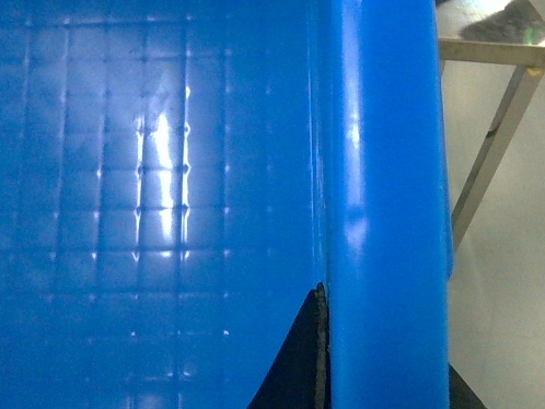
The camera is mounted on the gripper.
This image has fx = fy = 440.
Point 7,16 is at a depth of 247 mm.
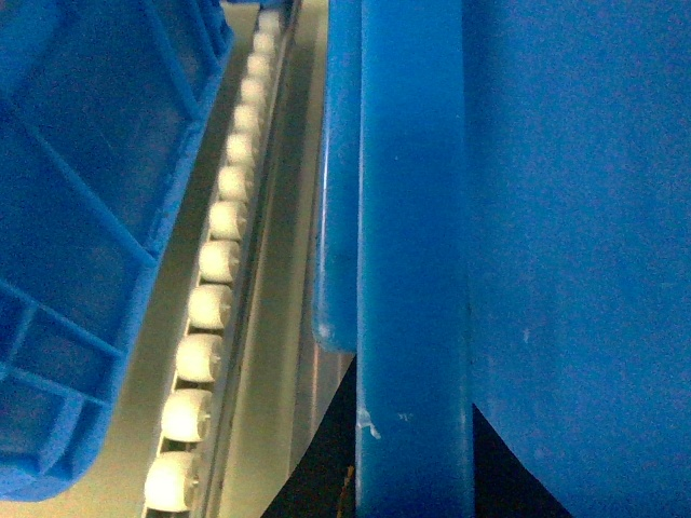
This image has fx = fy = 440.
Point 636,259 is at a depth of 219 mm.
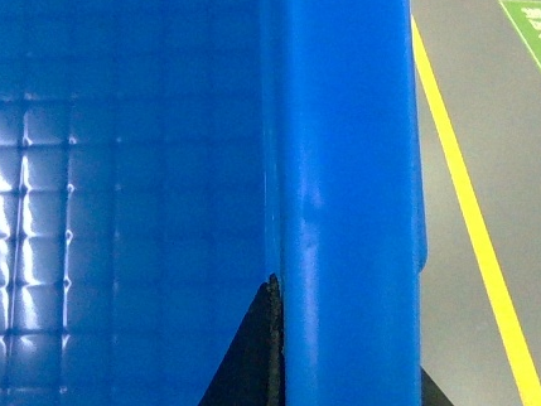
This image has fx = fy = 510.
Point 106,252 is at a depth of 216 mm.
